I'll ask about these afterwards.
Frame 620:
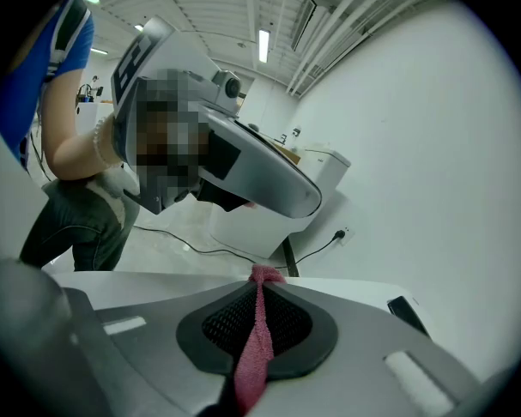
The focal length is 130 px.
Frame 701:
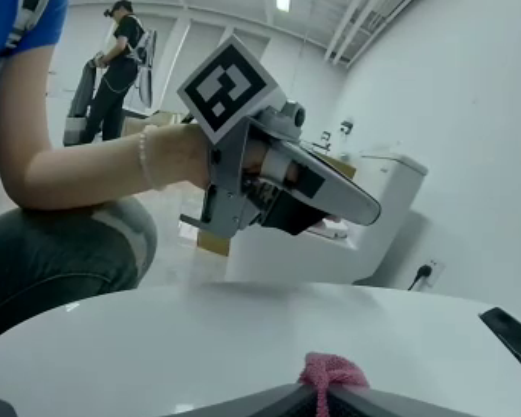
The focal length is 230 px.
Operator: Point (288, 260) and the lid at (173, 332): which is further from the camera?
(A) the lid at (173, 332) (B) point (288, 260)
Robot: B
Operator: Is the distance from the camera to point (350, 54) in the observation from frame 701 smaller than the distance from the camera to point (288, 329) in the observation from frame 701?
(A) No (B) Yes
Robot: A
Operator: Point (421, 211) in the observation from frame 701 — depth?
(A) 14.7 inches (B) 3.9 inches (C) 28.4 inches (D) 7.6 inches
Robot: C
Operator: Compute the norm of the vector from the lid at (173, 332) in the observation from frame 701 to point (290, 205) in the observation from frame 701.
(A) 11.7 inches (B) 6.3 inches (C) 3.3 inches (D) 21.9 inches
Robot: B
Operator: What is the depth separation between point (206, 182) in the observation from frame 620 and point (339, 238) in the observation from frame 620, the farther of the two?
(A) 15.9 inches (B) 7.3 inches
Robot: A
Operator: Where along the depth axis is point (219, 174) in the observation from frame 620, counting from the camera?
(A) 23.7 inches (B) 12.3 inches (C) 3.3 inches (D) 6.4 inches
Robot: C
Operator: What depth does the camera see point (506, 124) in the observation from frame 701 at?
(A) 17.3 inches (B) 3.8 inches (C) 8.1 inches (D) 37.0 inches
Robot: A
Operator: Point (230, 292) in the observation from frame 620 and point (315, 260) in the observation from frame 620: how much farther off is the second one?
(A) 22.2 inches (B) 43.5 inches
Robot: A
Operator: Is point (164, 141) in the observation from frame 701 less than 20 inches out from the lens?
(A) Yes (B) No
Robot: A
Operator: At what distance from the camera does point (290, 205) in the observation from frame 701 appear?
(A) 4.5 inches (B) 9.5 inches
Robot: B
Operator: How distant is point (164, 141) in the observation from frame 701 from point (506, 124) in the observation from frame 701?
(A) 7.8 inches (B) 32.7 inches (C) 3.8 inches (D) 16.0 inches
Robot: B
